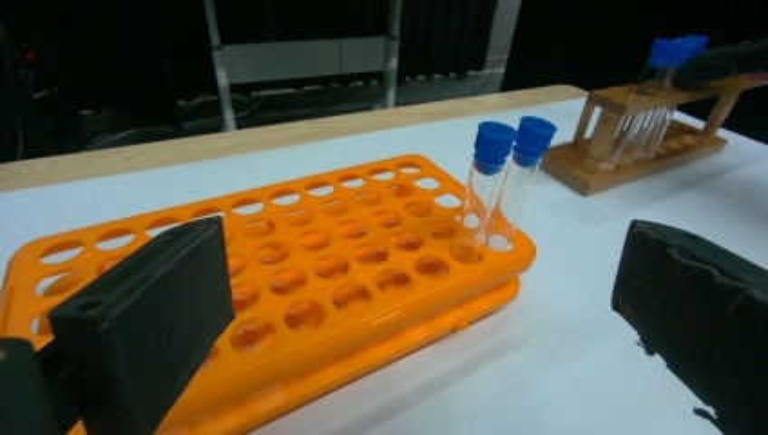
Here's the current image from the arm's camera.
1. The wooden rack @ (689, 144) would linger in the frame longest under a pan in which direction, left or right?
Right.
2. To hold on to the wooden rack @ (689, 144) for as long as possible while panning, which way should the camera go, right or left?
Right.
